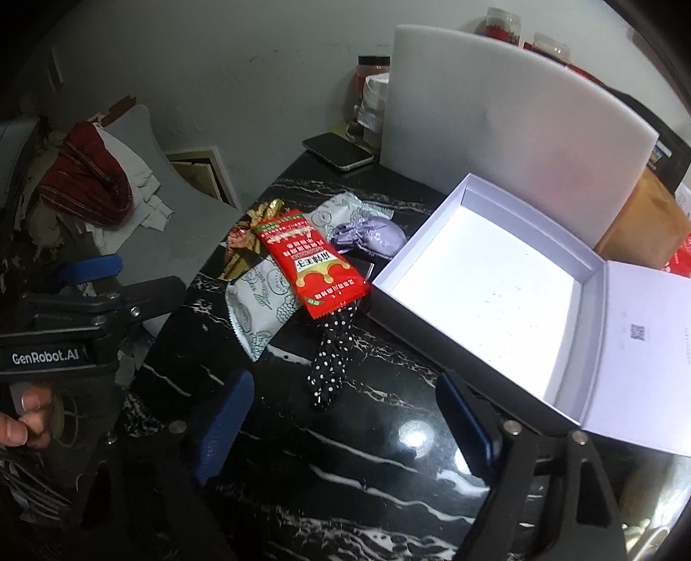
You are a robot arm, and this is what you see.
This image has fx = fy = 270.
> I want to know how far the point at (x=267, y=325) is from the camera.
Close to 22.2 cm.
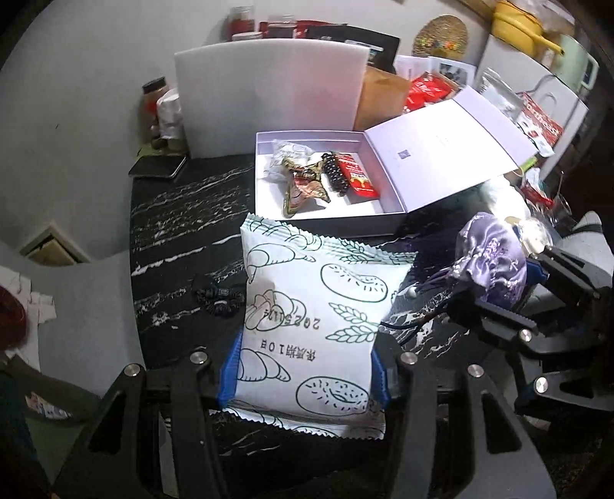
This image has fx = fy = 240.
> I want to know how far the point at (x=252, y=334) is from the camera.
Close to 8.4 cm.
